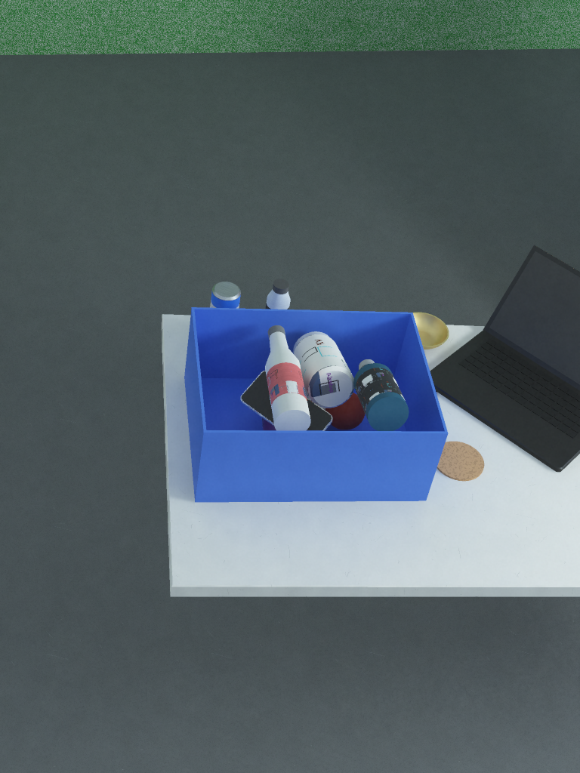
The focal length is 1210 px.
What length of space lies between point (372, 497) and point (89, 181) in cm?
214.8

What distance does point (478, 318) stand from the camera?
3640 mm

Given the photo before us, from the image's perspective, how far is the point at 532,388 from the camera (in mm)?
2313

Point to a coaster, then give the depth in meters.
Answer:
[461,461], 2.160 meters

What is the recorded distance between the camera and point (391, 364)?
2.261 metres

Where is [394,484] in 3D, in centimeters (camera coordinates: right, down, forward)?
(17.7, 16.5, 204.4)

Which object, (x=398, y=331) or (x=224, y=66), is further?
(x=224, y=66)

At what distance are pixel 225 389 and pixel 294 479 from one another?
0.938 ft

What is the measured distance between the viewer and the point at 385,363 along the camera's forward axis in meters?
2.257

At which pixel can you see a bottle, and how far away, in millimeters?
(380,396), 1961 millimeters

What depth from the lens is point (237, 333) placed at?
84.96 inches

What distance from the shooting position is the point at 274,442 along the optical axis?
1.934 m

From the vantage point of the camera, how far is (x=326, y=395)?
6.760 feet

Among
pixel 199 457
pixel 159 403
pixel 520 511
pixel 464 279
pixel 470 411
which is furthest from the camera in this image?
pixel 464 279

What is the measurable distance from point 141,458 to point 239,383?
89.5 cm

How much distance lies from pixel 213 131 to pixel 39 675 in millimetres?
2213

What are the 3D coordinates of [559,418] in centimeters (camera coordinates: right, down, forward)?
(50.4, 6.0, 226.3)

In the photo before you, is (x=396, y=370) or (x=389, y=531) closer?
(x=389, y=531)

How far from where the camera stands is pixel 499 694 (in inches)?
106.23
